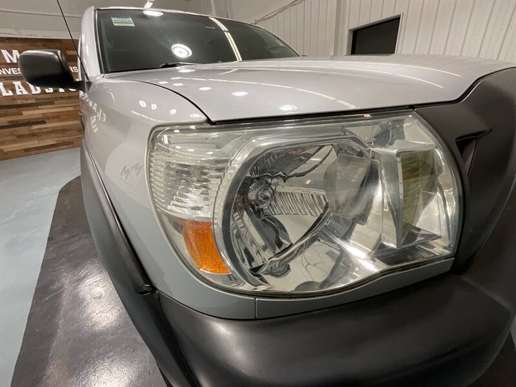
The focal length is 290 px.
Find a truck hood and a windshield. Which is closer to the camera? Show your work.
Truck hood: at (317, 83), depth: about 65.3 cm
Windshield: at (178, 40), depth: about 162.2 cm
Compare the depths: 65.3 < 162.2
Answer: truck hood
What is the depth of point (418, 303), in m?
0.636
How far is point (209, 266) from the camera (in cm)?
58.1
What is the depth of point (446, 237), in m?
0.688
